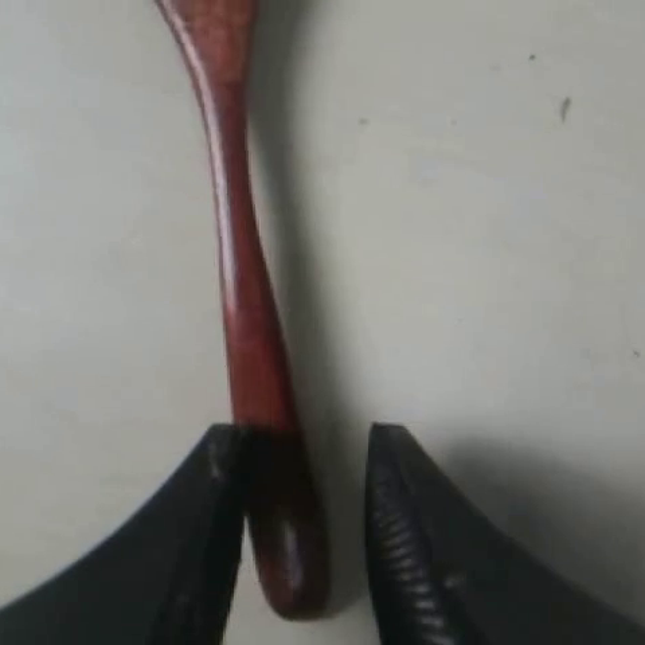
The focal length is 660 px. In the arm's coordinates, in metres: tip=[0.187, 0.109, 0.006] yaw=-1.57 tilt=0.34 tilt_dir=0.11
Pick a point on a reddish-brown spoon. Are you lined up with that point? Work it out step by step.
Reddish-brown spoon: at (211, 30)
Spot straight below the gripper: (310, 458)
Offset right in the picture ≈ -0.021 m
Offset up in the picture ≈ 0.082 m
Picture right, in the arm's axes = (cos(yaw), sin(yaw)) = (cos(-1.57), sin(-1.57)) = (0.001, -1.000)
Picture up, in the arm's axes = (-sin(yaw), cos(yaw)) = (1.000, 0.001)
Move = offset right × picture right + offset up × picture up = -0.021 × (0.001, -1.000) + 0.082 × (1.000, 0.001) = (0.082, 0.021) m
Goal = tip + move = (0.187, 0.109) + (0.082, 0.021) = (0.269, 0.130) m
Length of the move = √(0.082² + 0.021²) = 0.085 m
Lined up (within 0.02 m)? 0.085 ≥ 0.02, so no
